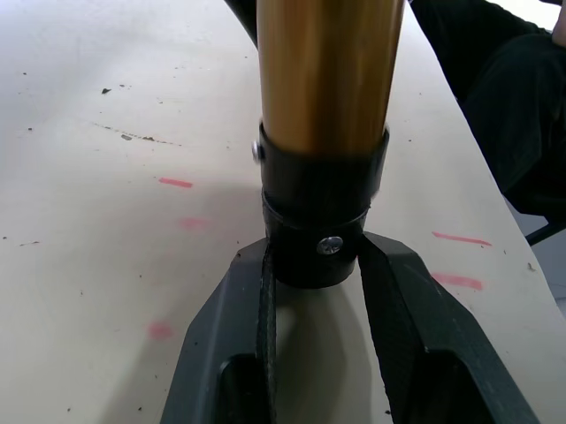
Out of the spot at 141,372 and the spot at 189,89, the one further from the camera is the spot at 189,89.
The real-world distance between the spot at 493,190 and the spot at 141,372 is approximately 153 mm.
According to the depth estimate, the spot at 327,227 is 80 mm from the camera.
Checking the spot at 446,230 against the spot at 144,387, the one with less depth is the spot at 144,387.
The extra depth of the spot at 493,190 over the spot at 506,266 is 31 mm.
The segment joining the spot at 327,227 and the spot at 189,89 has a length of 122 mm.
